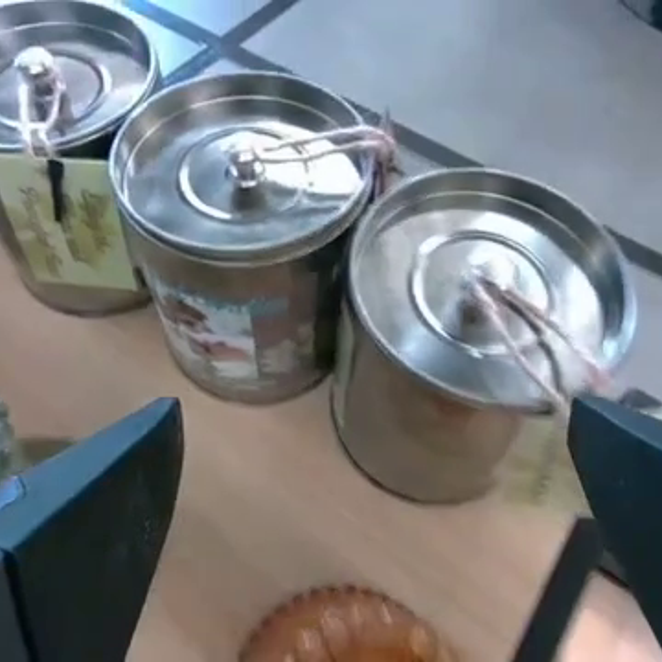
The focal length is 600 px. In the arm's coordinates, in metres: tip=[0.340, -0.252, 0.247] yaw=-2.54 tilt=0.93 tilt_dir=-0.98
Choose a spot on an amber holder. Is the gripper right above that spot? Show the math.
Amber holder: at (341, 624)
Where the gripper would land: (364, 556)
Error right in the picture ~ -0.008 m
Error up in the picture ~ -0.022 m
Picture right, in the arm's axes = (cos(yaw), sin(yaw)) = (cos(-2.54), sin(-2.54)) = (-0.824, -0.566)
Picture up, in the arm's axes = (-sin(yaw), cos(yaw)) = (0.566, -0.824)
Move = error right * picture right + error up * picture up = -0.008 * (-0.824, -0.566) + (-0.022) * (0.566, -0.824) = (-0.006, 0.023) m
Goal = tip + move = (0.340, -0.252) + (-0.006, 0.023) = (0.334, -0.229) m
Distance to move = sqrt((-0.006)**2 + 0.023**2) = 0.024 m
Lined up (within 0.02 m)? 0.024 >= 0.02, so no
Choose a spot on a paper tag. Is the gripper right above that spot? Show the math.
Paper tag: at (74, 247)
Where the gripper would land: (364, 556)
Error right in the picture ~ -0.092 m
Error up in the picture ~ 0.078 m
Picture right, in the arm's axes = (cos(yaw), sin(yaw)) = (cos(-2.54), sin(-2.54)) = (-0.824, -0.566)
Picture up, in the arm's axes = (-sin(yaw), cos(yaw)) = (0.566, -0.824)
Move = error right * picture right + error up * picture up = -0.092 * (-0.824, -0.566) + 0.078 * (0.566, -0.824) = (0.120, -0.012) m
Goal = tip + move = (0.340, -0.252) + (0.120, -0.012) = (0.460, -0.264) m
Distance to move = sqrt(0.120**2 + (-0.012)**2) = 0.121 m
Lined up (within 0.02 m)? 0.121 >= 0.02, so no
